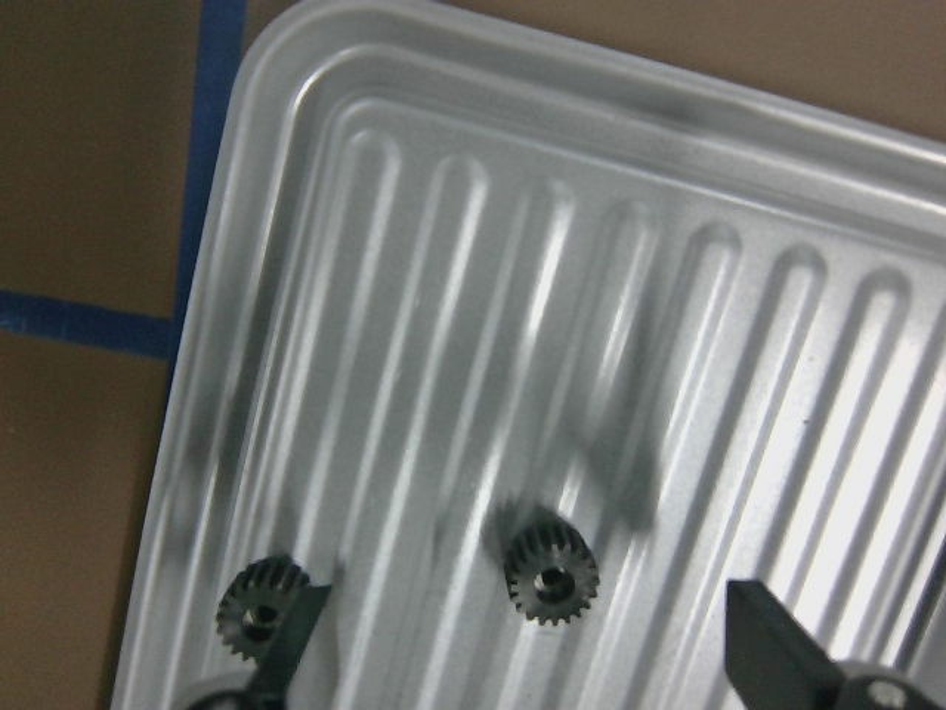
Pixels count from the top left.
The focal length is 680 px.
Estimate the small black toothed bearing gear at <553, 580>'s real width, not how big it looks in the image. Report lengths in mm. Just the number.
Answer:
21
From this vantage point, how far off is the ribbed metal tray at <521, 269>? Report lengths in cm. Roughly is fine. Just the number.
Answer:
16
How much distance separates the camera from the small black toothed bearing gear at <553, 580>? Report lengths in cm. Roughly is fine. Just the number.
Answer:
16
